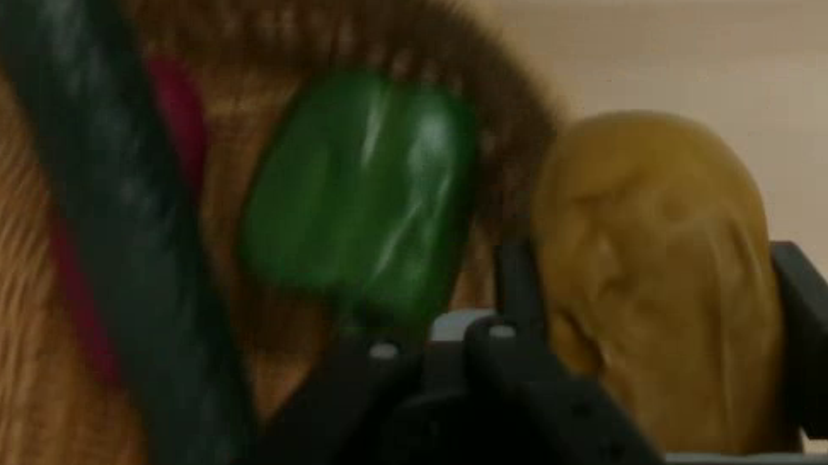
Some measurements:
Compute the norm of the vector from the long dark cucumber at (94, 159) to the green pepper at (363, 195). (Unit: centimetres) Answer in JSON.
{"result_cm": 7.6}

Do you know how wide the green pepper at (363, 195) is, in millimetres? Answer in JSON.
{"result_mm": 67}

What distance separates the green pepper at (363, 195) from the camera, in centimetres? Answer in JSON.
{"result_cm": 30.5}

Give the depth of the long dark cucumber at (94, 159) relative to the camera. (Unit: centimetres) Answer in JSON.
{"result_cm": 29.3}

